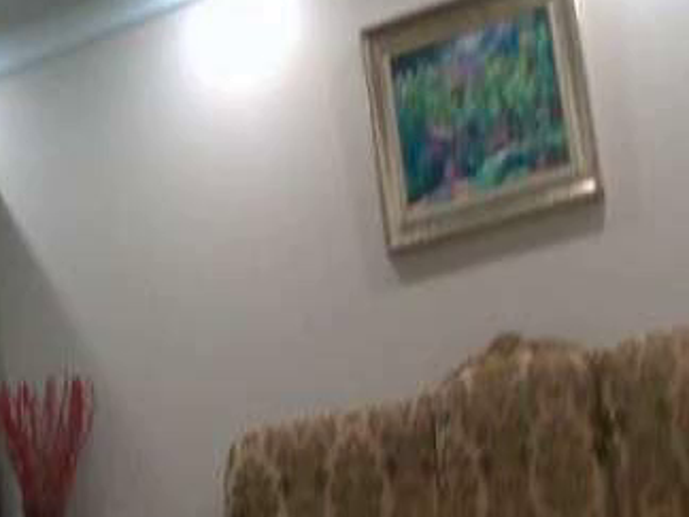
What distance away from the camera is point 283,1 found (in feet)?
9.474

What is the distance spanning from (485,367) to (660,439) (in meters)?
0.572

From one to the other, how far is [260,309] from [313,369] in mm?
284

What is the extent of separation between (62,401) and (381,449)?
1.426 meters

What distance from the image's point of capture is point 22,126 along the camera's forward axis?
123.46 inches

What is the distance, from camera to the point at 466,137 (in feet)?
8.603

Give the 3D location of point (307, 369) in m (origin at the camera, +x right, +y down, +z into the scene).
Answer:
(-0.143, 0.322, 2.667)

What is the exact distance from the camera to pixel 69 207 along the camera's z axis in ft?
9.939

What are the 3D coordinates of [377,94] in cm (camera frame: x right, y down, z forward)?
(12.9, -46.5, 271.6)

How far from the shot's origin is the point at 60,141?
307.9cm

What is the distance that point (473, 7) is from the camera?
8.681 feet

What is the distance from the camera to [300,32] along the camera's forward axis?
285.3 cm

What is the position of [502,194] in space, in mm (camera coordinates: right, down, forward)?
(586, -174, 2557)

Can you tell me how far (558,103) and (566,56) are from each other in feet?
0.420

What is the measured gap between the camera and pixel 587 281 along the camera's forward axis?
2439 mm

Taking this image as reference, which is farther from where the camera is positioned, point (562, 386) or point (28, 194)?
point (28, 194)

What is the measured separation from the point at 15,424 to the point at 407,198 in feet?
5.375

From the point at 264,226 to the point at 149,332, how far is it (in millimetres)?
578

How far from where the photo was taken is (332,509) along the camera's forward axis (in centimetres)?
224.4

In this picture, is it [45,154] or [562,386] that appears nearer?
[562,386]
